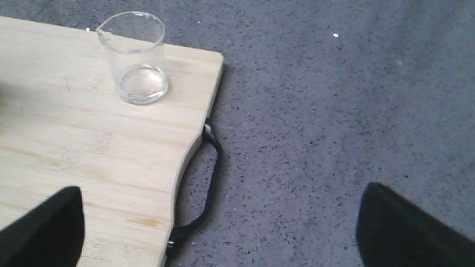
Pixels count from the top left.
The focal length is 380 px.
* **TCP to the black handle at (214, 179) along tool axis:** 14.4 centimeters
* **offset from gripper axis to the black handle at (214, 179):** Left by 0.8 centimeters, down by 7.6 centimeters
